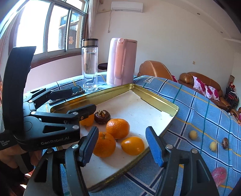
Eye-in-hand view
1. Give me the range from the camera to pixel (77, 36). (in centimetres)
152.5
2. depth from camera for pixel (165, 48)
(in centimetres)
192.2
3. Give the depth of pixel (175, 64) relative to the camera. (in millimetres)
2095
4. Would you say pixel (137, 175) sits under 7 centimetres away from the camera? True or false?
false
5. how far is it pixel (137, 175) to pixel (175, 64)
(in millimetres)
2744
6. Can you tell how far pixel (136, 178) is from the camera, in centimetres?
11.6
